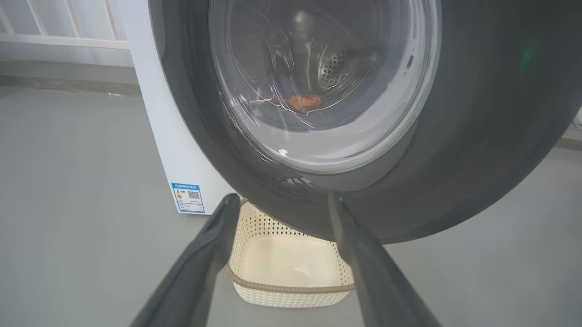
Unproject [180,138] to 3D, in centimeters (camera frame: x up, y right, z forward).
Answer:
(4.2, -22.0, 43.8)

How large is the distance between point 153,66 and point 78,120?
2.675 feet

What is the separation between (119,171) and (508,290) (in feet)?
3.71

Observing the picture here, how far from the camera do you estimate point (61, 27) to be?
95.4 cm

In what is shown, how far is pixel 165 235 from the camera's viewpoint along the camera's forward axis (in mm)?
539

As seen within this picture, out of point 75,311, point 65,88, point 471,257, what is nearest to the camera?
point 75,311

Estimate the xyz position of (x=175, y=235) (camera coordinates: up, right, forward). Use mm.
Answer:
(-190, -286, 542)

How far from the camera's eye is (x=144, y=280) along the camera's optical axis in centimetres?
45.1

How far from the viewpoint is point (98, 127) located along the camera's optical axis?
0.85m

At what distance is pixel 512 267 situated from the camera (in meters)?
0.57

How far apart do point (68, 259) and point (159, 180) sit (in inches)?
10.86

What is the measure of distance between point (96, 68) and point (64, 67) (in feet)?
0.53

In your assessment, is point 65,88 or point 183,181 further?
point 65,88

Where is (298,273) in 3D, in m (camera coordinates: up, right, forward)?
(-0.268, 0.017, 0.516)

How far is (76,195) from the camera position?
593 millimetres

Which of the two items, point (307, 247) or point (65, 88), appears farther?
point (65, 88)

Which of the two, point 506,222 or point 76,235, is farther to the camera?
point 506,222

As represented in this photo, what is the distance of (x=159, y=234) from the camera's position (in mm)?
539

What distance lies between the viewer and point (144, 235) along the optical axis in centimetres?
53.3

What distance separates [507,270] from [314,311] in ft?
1.79

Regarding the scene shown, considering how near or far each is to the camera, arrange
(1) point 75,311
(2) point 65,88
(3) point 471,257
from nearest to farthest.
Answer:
(1) point 75,311, (3) point 471,257, (2) point 65,88

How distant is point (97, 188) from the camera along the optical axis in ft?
2.04

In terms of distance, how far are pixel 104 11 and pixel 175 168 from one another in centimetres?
98.7
